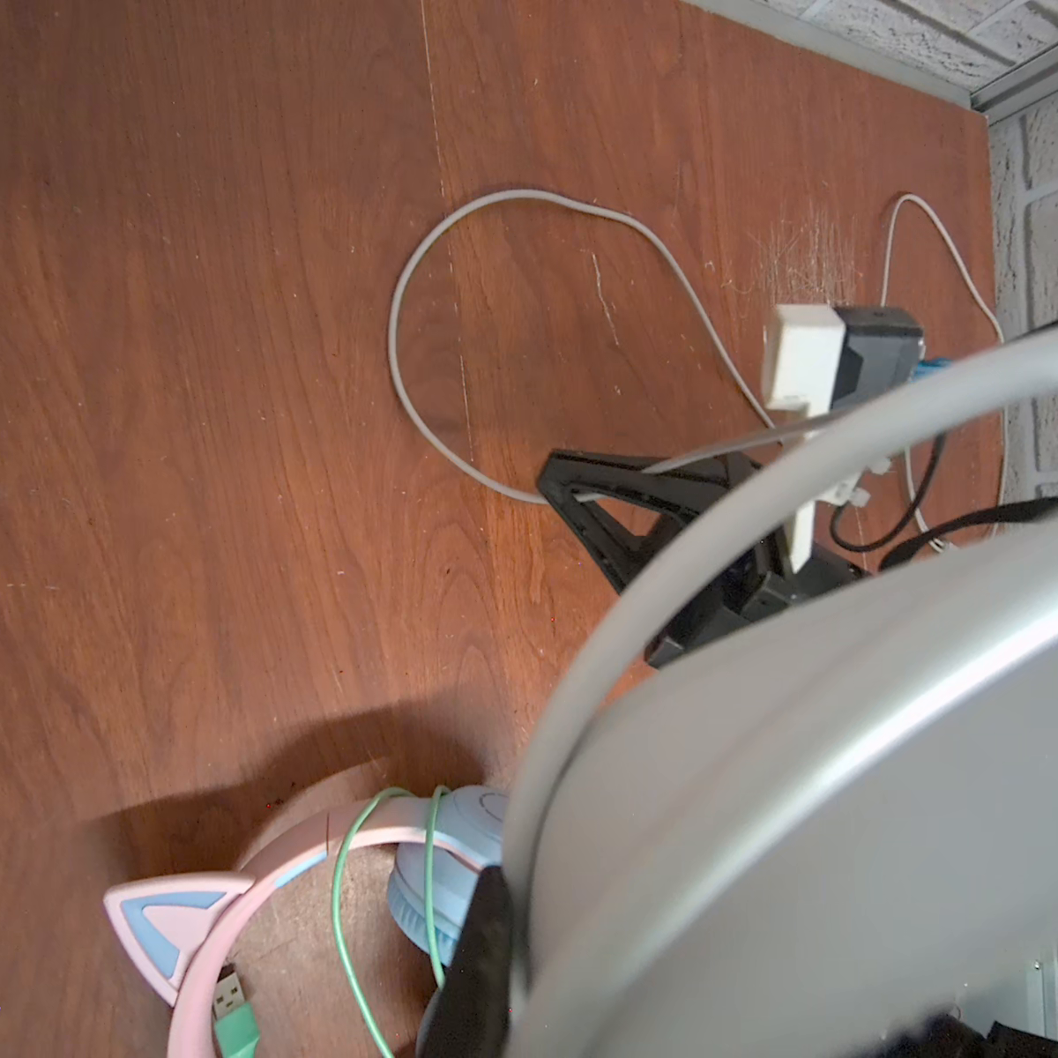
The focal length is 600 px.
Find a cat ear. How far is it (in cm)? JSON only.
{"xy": [165, 912], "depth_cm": 23.3}
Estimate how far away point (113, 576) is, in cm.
24.6
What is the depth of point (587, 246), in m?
0.357
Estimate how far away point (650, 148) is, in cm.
38.0
